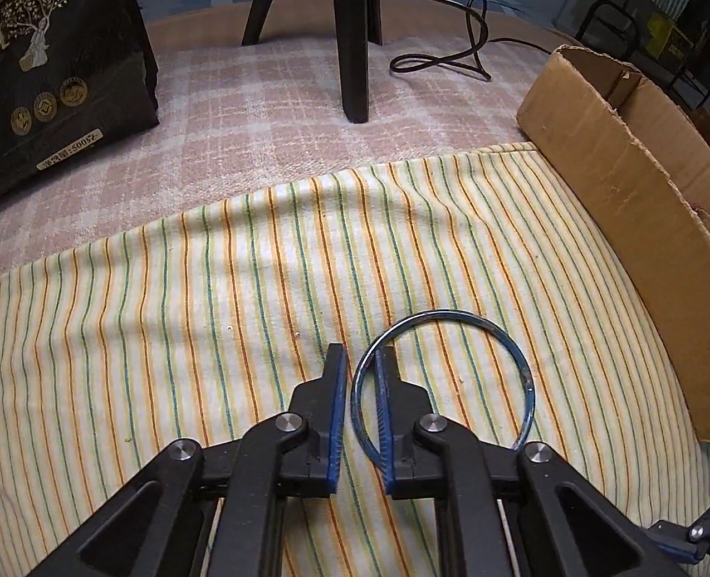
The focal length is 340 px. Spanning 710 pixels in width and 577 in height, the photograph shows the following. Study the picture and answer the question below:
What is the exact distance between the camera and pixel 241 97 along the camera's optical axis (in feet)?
0.57

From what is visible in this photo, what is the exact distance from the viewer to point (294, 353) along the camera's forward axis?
116 millimetres

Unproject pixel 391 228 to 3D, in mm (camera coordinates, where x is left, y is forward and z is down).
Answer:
(-15, 140, -25)

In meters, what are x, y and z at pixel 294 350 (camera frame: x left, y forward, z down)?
(0.021, 0.117, 0.022)

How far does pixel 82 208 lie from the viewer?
129mm

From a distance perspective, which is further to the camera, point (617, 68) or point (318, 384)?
point (617, 68)

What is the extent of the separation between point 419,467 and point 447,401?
0.05m

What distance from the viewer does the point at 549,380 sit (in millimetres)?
122

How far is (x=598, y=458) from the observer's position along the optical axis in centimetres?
10.9

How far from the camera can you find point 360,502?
98 millimetres

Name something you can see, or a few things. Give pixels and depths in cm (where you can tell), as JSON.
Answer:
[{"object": "blue bangle", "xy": [468, 341]}, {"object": "striped cloth", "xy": [133, 336], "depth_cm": 10.9}]

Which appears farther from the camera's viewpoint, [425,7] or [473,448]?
[425,7]

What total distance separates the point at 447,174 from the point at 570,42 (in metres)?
0.46

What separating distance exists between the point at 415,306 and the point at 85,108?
0.19m

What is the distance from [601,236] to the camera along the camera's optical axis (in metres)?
0.16

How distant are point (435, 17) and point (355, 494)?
1.293ft

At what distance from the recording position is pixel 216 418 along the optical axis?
103 millimetres

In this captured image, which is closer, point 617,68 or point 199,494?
point 199,494
